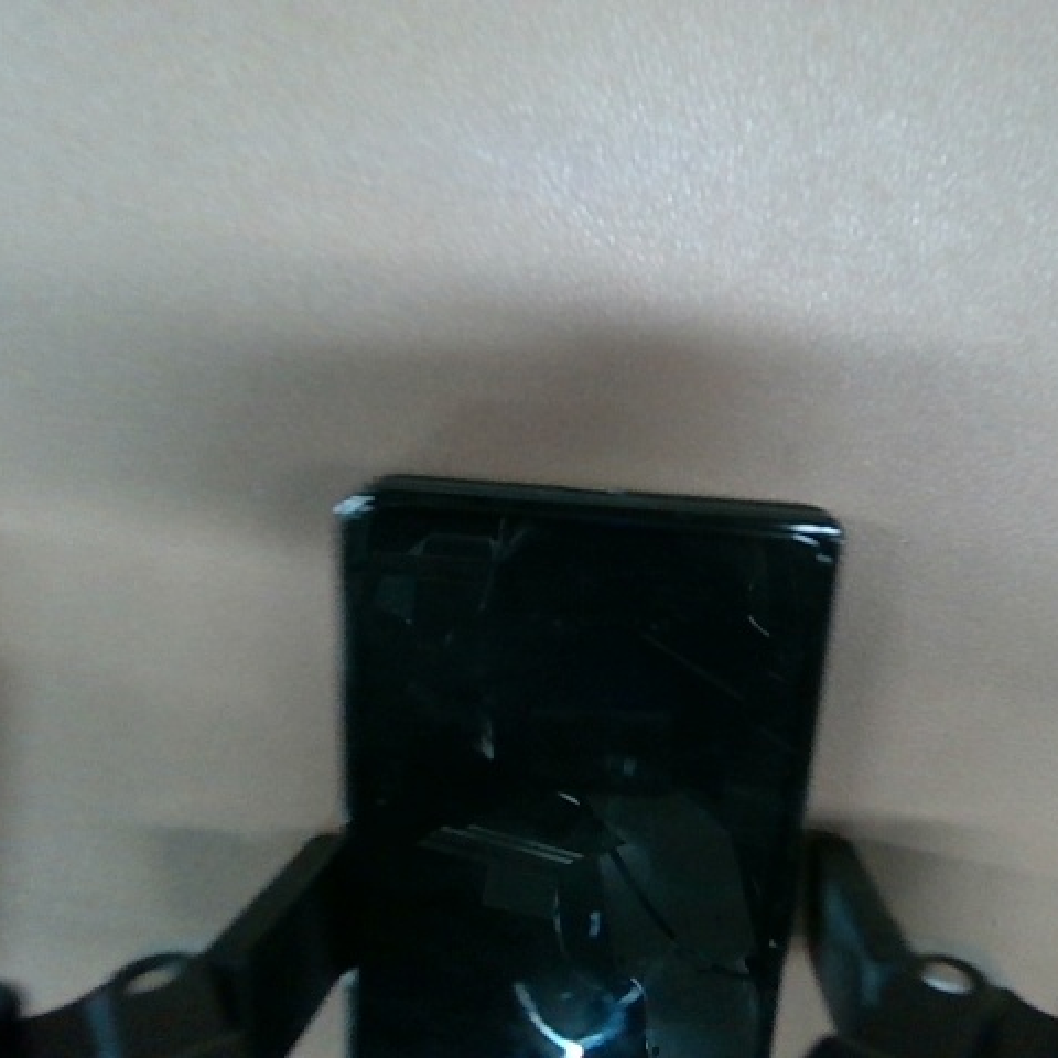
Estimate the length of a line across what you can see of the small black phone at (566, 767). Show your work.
Physical size ≈ 6.8 cm
Opposite edges: (347, 767), (807, 767)
Size in the image = 807 - 347 = 460 px
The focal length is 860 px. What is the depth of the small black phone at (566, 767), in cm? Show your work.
Depth = focal length · physical size / size in the image = 860 · 6.8 / 460 = 12.7 cm
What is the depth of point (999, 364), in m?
0.119
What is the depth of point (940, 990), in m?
0.103
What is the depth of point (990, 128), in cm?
11.1
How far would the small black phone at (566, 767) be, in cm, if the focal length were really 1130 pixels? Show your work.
Depth = focal length · physical size / size in the image = 1130 · 6.8 / 460 = 16.7 cm
